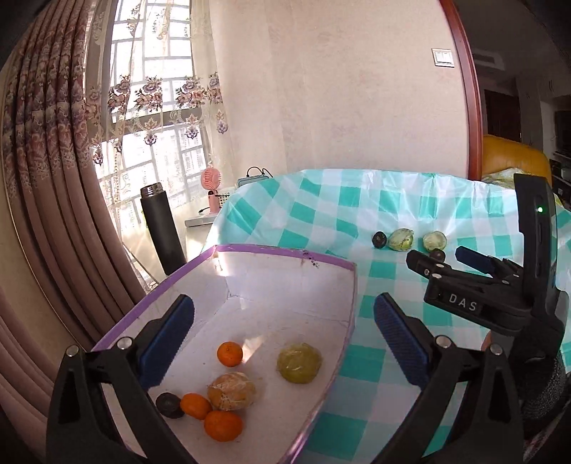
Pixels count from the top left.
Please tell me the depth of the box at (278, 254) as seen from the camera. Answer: 339 millimetres
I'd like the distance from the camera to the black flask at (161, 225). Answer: 432 millimetres
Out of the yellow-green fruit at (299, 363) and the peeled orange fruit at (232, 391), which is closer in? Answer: the peeled orange fruit
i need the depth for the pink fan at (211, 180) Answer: 807 millimetres
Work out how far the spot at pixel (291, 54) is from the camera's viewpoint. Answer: 809 millimetres
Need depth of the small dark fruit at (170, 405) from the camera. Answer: 192 millimetres
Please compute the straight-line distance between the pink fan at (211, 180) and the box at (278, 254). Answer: 594 millimetres
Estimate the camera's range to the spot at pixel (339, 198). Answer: 587 millimetres
